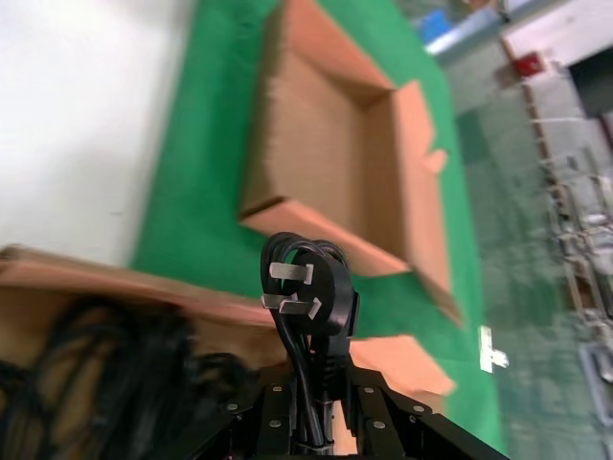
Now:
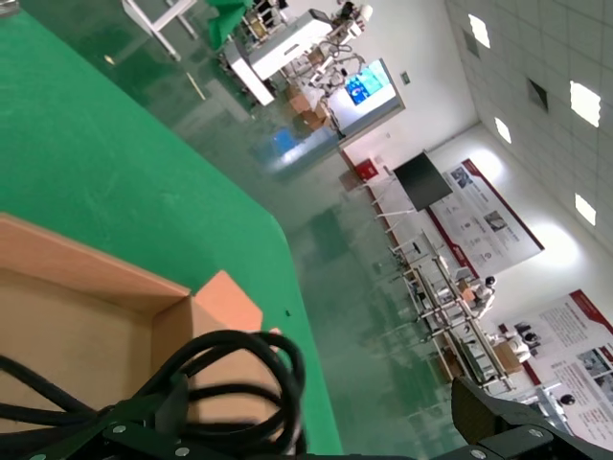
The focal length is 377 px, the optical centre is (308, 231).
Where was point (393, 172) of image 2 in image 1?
[566, 68]
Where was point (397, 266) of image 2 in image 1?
[542, 182]
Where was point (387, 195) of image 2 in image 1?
[549, 98]
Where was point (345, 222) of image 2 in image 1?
[491, 124]
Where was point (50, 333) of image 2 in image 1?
[312, 91]
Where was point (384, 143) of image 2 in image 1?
[562, 30]
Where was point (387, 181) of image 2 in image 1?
[553, 80]
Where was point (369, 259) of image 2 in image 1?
[510, 169]
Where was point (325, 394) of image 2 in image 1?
[469, 224]
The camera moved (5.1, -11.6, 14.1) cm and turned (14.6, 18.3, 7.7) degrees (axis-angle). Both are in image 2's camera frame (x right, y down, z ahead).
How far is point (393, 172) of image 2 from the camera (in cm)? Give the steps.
In image 1: (566, 68)
Lens distortion: small
Without the rotation = (566, 68) rotated by (-14.6, -18.3, -7.7) degrees = (392, 168)
Parallax in y = 168 - 172 = -4 px, too small to triangulate
Depth ≈ 644.9 cm
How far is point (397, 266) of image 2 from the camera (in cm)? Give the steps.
In image 1: (542, 182)
Lens distortion: small
Without the rotation = (542, 182) rotated by (-14.6, -18.3, -7.7) degrees = (396, 260)
Parallax in y = 260 - 266 = -6 px, too small to triangulate
Depth ≈ 595.4 cm
